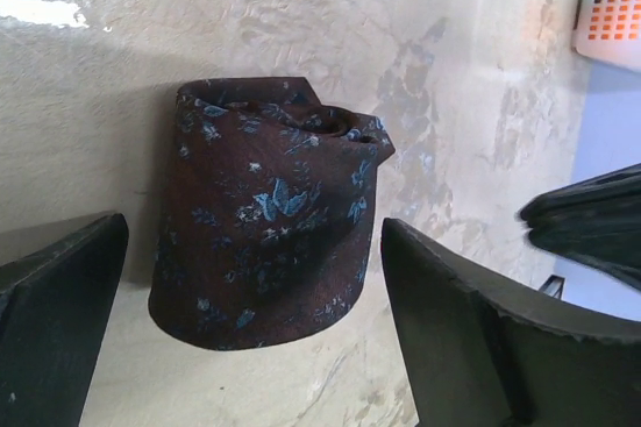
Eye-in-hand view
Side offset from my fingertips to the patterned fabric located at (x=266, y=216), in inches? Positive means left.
-0.2
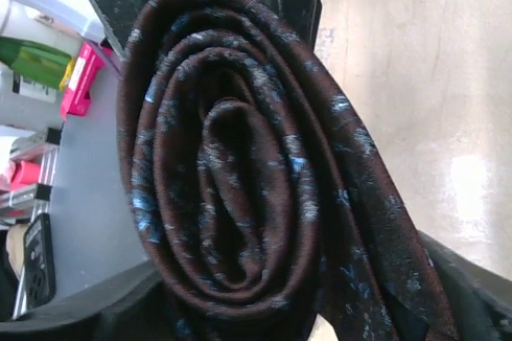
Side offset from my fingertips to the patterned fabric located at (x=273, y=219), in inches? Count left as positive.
0.3
